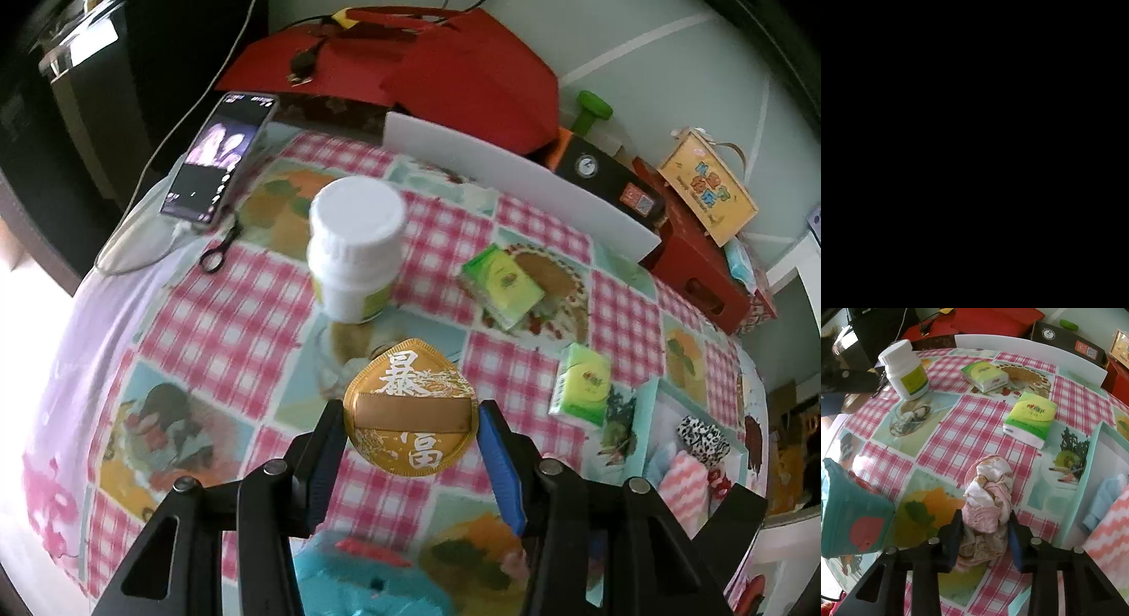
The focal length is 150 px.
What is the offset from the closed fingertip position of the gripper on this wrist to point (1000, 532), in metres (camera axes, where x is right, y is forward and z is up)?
(0.011, -0.026, -0.005)

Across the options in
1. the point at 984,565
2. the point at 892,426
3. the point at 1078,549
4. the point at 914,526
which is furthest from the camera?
the point at 892,426

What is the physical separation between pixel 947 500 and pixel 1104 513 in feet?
0.504

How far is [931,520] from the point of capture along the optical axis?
0.129 meters

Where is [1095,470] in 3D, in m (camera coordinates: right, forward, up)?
(0.138, 0.125, -0.006)

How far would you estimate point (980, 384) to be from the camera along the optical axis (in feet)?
0.600

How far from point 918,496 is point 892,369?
0.585 feet

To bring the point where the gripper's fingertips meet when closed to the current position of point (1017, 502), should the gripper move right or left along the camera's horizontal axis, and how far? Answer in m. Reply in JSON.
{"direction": "right", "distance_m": 0.031}

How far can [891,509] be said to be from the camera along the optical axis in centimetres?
13.2

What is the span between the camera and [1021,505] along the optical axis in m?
0.125

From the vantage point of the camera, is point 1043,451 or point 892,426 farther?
point 892,426

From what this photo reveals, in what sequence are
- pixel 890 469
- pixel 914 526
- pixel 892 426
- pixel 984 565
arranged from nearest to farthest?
pixel 984 565, pixel 914 526, pixel 890 469, pixel 892 426

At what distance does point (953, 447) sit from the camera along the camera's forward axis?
162mm

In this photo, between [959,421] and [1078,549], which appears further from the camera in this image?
[959,421]

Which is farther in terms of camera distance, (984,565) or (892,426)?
(892,426)

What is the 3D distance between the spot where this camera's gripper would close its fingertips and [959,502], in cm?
2.7

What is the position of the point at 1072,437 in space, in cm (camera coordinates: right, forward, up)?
(12.1, 15.1, 3.3)

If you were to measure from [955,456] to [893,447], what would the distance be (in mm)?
94

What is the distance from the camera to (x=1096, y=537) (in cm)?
7.5

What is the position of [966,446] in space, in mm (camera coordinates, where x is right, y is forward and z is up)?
(-9, 160, 17)

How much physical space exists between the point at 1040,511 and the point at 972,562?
0.254 feet

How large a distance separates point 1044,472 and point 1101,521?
7.7cm

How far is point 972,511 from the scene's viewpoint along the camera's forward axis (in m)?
0.100

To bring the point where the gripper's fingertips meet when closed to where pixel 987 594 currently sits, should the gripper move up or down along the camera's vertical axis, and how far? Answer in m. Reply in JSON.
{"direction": "down", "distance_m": 0.074}

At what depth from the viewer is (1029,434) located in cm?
13.7

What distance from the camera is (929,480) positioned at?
148 millimetres

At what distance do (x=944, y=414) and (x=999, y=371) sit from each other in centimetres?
10.4
